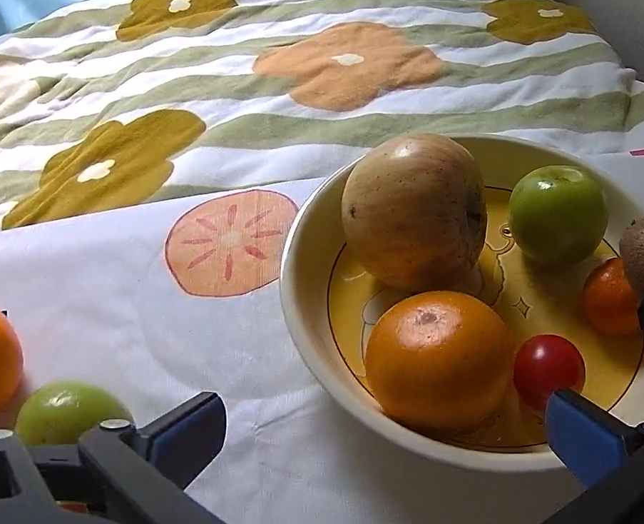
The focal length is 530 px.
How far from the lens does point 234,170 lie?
61.9 cm

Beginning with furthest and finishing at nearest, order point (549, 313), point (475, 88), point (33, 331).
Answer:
point (475, 88) > point (33, 331) > point (549, 313)

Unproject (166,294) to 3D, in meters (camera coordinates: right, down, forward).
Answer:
(-0.085, 0.017, 0.281)

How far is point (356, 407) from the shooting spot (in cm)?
19.1

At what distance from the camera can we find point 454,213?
0.716ft

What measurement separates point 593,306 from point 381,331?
0.107 meters

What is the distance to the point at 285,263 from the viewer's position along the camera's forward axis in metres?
0.242

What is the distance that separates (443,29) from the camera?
2.829 feet

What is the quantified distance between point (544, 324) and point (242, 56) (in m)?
0.742

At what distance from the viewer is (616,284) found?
219 mm

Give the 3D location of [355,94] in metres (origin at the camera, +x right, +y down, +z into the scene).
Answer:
(0.044, -0.238, 0.731)

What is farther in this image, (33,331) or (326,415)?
(33,331)

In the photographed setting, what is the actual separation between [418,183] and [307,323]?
7.6cm

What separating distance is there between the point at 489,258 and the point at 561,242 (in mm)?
42

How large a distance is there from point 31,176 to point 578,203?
73.2 cm

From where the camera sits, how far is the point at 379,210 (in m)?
0.223

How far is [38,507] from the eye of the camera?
0.066 metres

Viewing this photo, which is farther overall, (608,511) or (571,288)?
(571,288)

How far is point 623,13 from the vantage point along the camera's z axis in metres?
0.923

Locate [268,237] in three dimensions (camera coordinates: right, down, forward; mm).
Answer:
(-31, -14, 302)

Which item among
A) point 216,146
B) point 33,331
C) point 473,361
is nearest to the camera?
point 473,361

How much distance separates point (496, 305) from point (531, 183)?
0.063 meters

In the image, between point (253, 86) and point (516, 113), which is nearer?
point (516, 113)
